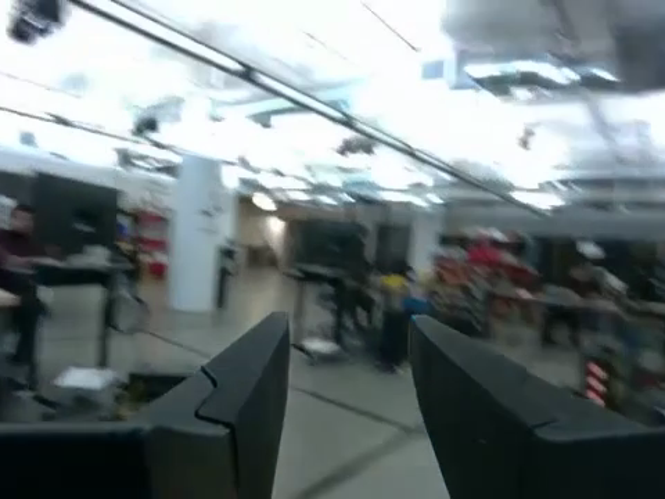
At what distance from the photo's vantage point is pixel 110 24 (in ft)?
12.12

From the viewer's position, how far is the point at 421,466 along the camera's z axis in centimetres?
228.7

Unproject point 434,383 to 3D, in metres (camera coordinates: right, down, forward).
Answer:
(0.020, 0.027, 0.090)

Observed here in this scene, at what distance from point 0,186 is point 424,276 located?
4.04m

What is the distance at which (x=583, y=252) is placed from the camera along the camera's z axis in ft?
14.91

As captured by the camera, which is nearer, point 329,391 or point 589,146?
point 329,391

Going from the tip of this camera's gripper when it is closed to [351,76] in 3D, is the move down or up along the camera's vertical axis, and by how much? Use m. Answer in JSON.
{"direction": "up", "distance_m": 1.620}

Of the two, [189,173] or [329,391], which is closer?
[329,391]

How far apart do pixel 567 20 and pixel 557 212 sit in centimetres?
207.0

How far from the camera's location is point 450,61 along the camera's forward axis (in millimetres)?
3909

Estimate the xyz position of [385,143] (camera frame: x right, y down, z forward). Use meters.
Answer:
(0.574, -1.152, 4.933)

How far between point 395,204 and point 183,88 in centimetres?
260.8

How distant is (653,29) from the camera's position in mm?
3423

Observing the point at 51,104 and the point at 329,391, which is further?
the point at 51,104

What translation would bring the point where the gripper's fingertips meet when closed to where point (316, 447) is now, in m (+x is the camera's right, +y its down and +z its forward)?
(-0.090, 1.026, 2.247)

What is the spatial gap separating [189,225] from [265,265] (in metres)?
1.22

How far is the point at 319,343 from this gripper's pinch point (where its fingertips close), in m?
4.14

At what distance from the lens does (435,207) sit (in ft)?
16.83

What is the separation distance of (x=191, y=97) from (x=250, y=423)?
5077 mm

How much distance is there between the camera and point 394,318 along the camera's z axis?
4.23 meters

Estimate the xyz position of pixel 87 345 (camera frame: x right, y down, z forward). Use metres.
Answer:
(-1.850, 0.729, 3.273)

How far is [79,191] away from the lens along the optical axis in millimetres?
2666

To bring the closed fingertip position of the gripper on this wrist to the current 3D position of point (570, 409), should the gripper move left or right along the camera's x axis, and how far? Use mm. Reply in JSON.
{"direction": "right", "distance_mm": 29}

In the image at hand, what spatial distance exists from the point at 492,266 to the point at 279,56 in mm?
2950

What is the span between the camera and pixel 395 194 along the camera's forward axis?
528.0 centimetres
